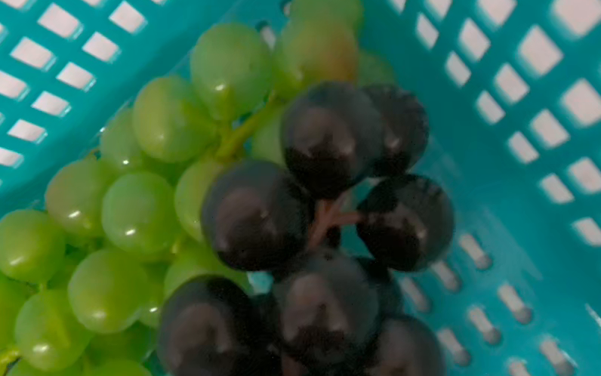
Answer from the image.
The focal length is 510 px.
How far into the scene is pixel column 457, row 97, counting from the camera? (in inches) 5.1 inches.
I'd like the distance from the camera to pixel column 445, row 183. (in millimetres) 130 millimetres.
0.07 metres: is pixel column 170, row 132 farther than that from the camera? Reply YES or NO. YES.
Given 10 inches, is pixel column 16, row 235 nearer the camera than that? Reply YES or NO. YES.
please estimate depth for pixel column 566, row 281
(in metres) 0.121 metres.
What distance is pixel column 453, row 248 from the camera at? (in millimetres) 129 millimetres.
